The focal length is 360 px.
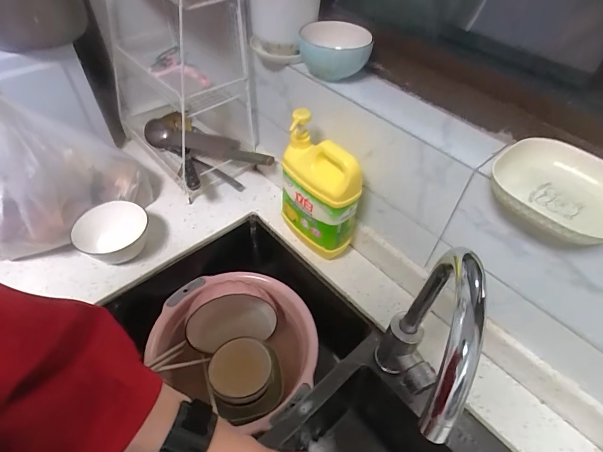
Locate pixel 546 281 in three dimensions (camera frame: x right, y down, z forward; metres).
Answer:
(0.307, 0.070, 0.451)

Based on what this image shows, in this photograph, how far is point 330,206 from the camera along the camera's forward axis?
569 mm

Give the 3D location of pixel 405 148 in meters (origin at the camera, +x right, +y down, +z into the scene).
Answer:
(0.149, -0.111, 0.516)

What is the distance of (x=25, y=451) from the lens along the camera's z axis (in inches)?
10.21

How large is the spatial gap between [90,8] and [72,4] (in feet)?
0.216

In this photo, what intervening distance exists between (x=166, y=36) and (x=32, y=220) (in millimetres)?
509

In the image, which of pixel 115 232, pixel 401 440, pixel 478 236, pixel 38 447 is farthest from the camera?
pixel 115 232

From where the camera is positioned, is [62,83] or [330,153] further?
[62,83]

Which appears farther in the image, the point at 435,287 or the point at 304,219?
the point at 304,219

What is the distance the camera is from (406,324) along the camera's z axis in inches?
19.40

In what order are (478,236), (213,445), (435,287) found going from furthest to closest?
(478,236) → (435,287) → (213,445)

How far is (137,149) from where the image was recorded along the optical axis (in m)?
0.930

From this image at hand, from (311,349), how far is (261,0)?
65.6cm

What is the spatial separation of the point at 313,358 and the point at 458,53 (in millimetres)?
618

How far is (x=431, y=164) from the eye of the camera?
487 millimetres

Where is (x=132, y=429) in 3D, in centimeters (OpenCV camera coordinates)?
(-13.2, 15.9, 28.2)

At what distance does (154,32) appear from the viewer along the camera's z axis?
0.829 m

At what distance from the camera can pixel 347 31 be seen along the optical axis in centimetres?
60.4

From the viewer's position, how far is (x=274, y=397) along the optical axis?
71.5 cm

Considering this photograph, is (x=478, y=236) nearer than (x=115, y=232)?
Yes

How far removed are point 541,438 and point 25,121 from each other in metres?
0.921

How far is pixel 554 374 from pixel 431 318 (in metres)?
0.177

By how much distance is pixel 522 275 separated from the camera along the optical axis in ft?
1.558
